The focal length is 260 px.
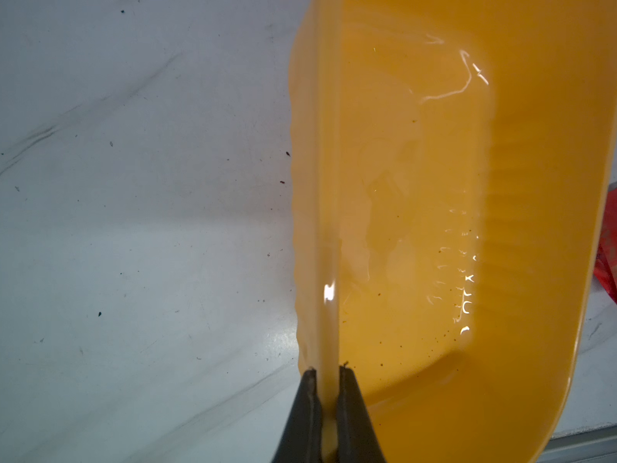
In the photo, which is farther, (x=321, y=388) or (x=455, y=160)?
(x=455, y=160)

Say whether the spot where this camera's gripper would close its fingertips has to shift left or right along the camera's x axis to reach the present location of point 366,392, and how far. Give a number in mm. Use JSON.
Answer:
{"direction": "right", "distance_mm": 43}

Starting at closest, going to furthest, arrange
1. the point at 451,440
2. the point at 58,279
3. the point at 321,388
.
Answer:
the point at 321,388 < the point at 451,440 < the point at 58,279

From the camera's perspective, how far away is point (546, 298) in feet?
0.538

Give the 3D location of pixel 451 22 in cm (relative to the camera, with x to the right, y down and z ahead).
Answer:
(9.3, -12.7, 16.5)

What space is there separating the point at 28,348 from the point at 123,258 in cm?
9.4

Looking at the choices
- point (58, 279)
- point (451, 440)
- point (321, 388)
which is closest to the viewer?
point (321, 388)

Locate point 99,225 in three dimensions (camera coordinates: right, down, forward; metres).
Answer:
(-0.155, -0.004, 0.195)

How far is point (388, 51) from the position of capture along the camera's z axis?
16.7cm

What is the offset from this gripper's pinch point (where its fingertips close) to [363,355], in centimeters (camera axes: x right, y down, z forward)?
(4.0, 3.9, 10.0)

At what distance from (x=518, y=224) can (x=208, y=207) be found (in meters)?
0.225

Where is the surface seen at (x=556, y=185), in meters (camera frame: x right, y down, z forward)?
(0.153, -0.027, 0.156)

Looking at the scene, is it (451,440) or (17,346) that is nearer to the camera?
(451,440)

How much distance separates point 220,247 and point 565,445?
40.2cm

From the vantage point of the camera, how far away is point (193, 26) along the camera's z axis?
0.611 feet

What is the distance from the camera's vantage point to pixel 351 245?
0.595 feet

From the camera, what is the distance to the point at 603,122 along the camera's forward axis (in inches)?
5.26

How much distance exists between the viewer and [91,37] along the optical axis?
18.1cm

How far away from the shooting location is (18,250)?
0.625 ft

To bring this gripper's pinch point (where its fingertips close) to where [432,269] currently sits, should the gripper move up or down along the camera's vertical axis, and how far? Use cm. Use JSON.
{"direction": "up", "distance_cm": 2.2}

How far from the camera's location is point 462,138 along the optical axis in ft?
0.613

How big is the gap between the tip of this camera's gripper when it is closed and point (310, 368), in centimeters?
0.5

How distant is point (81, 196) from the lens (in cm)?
19.1

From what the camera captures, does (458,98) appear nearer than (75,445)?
Yes

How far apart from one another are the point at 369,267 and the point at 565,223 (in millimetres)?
120

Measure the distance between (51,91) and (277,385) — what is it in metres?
0.267
